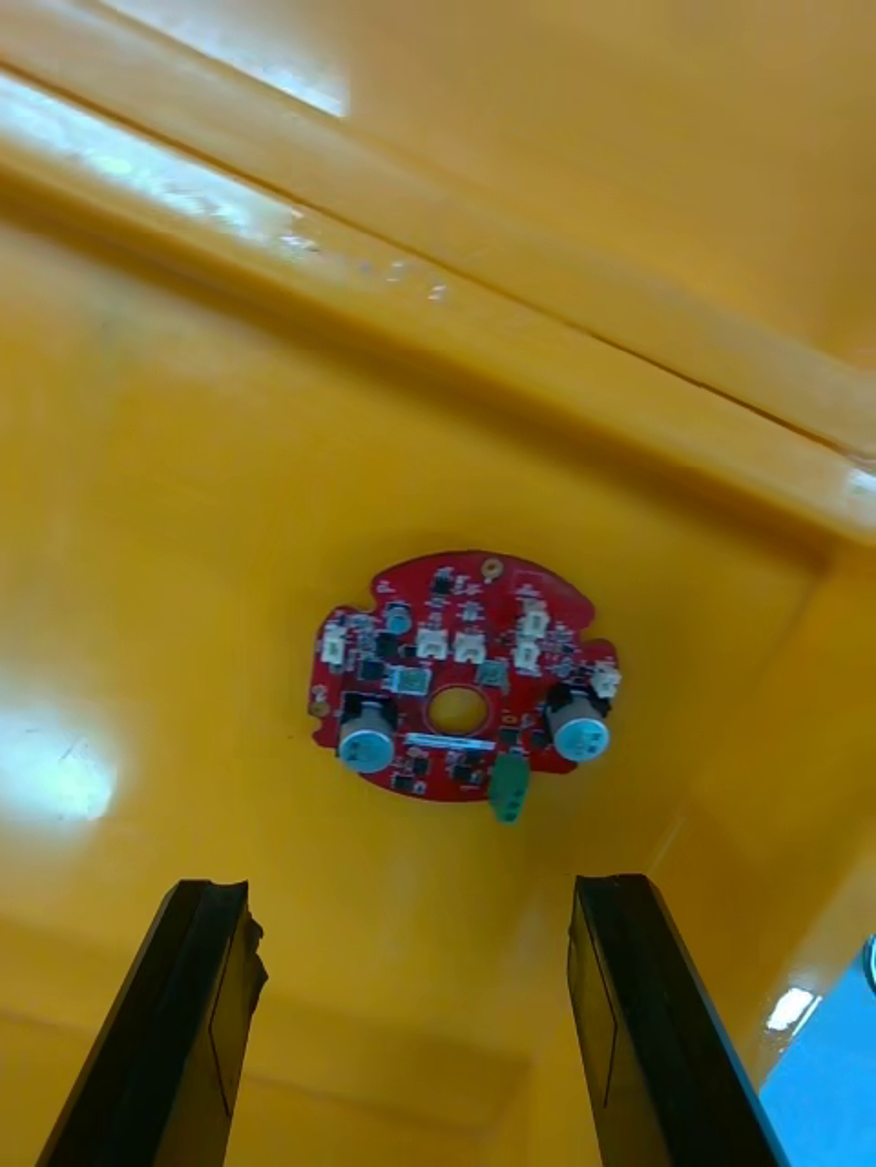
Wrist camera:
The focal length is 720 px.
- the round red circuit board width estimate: 89 mm
